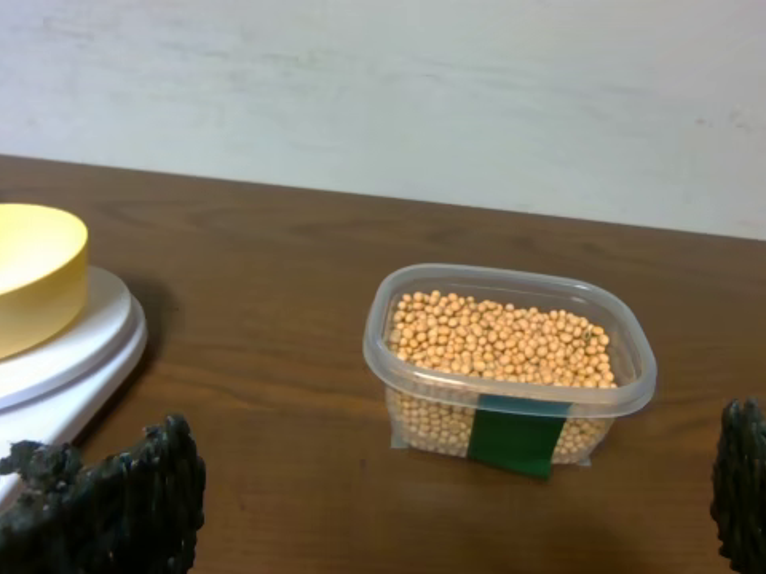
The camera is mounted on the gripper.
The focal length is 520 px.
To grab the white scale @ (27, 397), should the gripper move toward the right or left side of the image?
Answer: Left
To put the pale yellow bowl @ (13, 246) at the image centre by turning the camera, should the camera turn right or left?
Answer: Left
